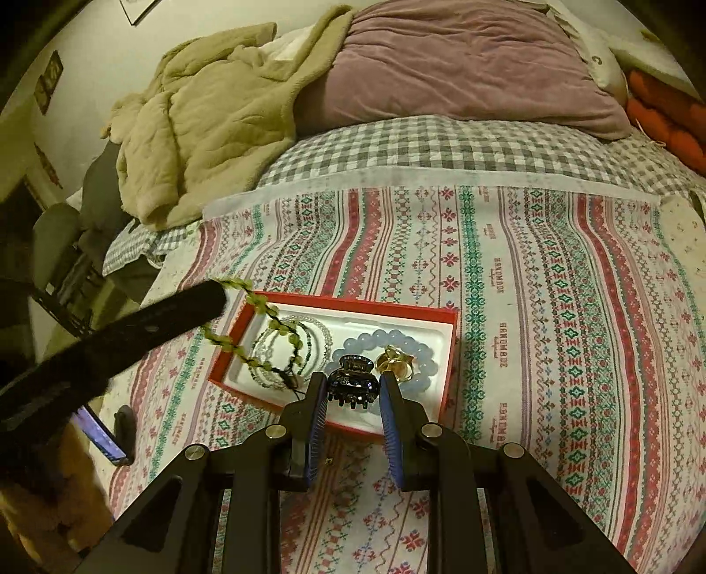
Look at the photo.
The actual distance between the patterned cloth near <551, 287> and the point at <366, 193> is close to 9.9 in.
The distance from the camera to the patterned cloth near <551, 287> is 8.3 in.
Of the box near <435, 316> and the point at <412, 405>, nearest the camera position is the point at <412, 405>.
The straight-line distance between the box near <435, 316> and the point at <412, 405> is 4.0 in.
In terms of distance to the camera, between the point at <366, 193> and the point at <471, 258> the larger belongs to the point at <366, 193>.
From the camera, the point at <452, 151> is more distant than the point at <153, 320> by 9.4 in.
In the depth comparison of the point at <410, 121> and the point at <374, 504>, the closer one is the point at <374, 504>.
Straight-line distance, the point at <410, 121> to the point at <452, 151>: 5.9 in.
